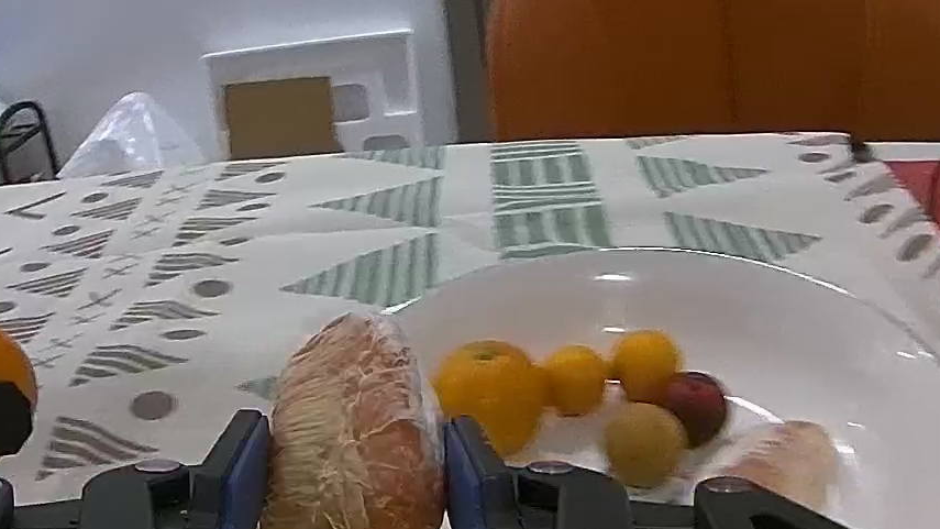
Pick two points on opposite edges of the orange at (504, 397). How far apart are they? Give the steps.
Real size ≈ 3.6 cm
Edge pixels: (447, 357), (539, 422)
Apparent size = √((539 - 447)² + (422 - 357)²) = 113 px
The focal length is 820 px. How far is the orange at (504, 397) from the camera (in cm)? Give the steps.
Depth = focal length · real size / apparent size = 820 · 3.6 / 113 = 26.1 cm
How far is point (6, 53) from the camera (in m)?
1.871
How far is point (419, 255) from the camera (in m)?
0.391
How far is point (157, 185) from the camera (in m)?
0.545
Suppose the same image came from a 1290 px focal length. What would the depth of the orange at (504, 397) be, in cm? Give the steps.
Depth = focal length · real size / apparent size = 1290 · 3.6 / 113 = 41.1 cm
